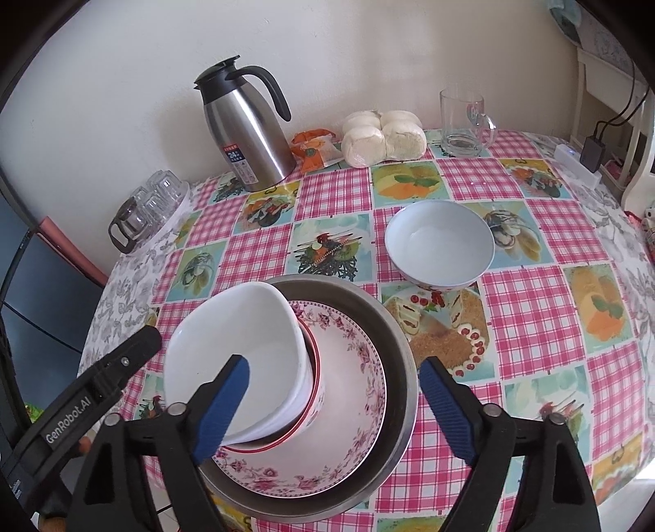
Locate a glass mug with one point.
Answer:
(463, 119)

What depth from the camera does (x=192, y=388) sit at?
6.07 inches

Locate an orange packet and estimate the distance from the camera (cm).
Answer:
(315, 149), 41.2 cm

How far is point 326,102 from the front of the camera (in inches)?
17.44

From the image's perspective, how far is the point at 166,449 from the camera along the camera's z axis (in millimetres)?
49

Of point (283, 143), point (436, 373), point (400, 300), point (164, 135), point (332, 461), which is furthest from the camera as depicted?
point (164, 135)

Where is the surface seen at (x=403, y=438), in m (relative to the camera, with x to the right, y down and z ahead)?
(0.049, 0.103, 0.147)

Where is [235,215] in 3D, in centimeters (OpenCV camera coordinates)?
(-18.3, -13.9, 43.9)

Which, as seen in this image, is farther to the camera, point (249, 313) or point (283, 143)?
point (283, 143)

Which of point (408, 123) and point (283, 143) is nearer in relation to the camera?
point (408, 123)

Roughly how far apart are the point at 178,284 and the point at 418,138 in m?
0.487

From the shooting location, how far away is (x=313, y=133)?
0.455 metres

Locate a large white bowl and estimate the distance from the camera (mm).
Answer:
[238,340], 181 mm

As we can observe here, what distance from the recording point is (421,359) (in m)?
0.231

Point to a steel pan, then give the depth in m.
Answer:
[393, 340], 0.192 m

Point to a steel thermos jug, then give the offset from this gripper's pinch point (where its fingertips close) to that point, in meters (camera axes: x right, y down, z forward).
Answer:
(250, 131), offset (-0.146, -0.315, 0.236)

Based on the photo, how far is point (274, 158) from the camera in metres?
0.426

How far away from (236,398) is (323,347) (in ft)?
0.488

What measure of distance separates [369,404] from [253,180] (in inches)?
17.37

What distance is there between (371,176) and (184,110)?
0.513 m

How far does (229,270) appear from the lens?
1.219 feet

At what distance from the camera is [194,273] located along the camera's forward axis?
1.293ft

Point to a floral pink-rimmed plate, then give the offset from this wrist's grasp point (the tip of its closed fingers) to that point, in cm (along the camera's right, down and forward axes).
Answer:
[352,368], offset (1.7, 3.3, 8.2)
